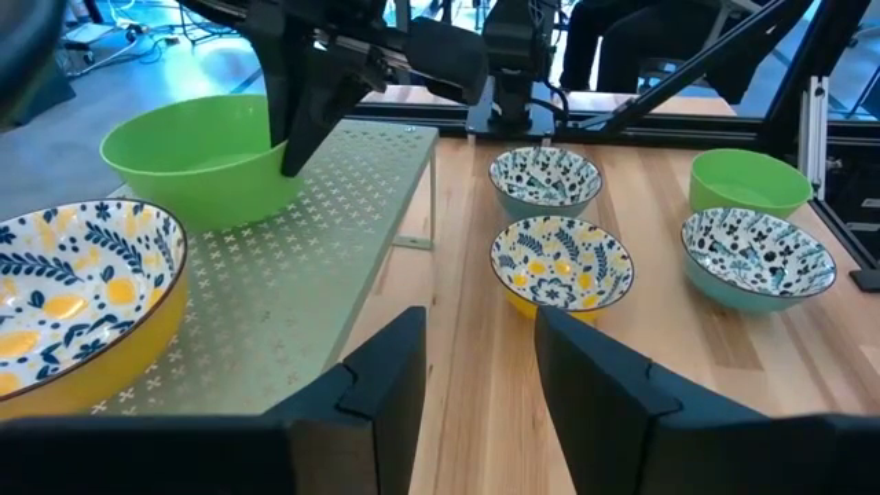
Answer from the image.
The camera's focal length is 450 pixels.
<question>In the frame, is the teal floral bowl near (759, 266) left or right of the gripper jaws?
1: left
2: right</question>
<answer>2</answer>
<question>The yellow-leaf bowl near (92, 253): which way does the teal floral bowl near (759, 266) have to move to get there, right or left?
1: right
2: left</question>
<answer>2</answer>
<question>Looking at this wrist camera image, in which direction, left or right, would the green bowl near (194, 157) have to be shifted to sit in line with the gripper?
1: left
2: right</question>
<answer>2</answer>
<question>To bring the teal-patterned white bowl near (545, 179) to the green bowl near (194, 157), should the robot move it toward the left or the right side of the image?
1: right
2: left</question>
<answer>2</answer>
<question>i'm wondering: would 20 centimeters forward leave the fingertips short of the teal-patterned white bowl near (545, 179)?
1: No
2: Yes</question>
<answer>2</answer>
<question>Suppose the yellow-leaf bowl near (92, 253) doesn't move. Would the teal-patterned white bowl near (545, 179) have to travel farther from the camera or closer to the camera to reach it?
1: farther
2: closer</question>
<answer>2</answer>
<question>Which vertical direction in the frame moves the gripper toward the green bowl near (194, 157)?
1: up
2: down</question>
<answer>1</answer>
